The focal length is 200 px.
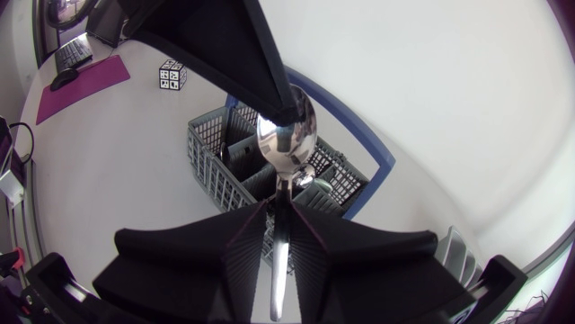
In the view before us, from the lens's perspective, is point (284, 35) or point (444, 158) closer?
point (444, 158)

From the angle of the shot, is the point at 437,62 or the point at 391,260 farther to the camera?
the point at 437,62

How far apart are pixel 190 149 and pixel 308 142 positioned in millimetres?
216

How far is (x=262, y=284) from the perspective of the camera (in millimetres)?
241

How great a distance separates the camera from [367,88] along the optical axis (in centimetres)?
61.0

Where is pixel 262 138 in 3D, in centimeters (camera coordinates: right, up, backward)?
(-0.8, 0.7, -10.2)

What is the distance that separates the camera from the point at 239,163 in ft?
0.901

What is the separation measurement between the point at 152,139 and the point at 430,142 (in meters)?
0.762

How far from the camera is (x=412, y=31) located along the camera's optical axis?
1.381 feet

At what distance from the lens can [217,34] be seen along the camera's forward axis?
7.0cm

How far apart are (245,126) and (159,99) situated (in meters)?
0.306

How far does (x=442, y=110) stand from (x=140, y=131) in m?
0.793

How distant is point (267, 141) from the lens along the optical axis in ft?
0.335

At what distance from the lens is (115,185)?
261 mm

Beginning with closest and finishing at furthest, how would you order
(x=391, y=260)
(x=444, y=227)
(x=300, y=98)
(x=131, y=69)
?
(x=391, y=260)
(x=300, y=98)
(x=444, y=227)
(x=131, y=69)

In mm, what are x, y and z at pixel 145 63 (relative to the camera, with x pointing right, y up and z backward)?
(-447, 294, -527)

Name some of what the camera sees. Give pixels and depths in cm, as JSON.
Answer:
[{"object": "steel spoon", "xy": [287, 139], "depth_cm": 10.2}, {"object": "basket", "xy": [211, 157], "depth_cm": 22.2}]

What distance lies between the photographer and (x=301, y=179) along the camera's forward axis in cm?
24.1
